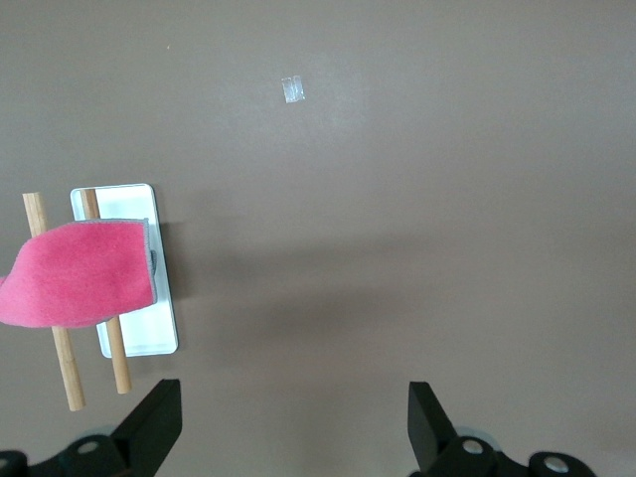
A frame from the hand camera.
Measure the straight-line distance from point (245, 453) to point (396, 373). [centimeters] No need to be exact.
The estimated distance from point (396, 373) to point (245, 453) is 26 centimeters.

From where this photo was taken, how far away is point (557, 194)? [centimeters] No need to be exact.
Point (557, 194) is at a depth of 53 centimeters.

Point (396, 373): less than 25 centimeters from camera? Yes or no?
No.

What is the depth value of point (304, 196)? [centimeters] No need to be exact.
Looking through the camera, point (304, 196) is about 52 centimeters away.

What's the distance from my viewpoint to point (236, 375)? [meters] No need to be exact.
The camera sees point (236, 375) at a depth of 0.57 meters.

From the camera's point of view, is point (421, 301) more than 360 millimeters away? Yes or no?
Yes.

